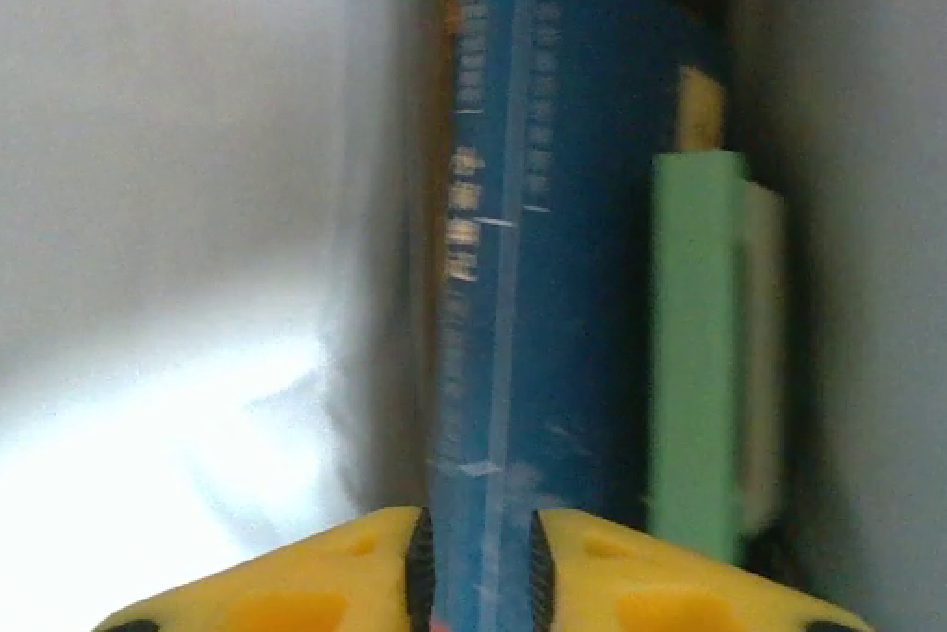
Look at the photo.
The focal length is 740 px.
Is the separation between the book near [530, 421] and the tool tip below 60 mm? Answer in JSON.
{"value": false}
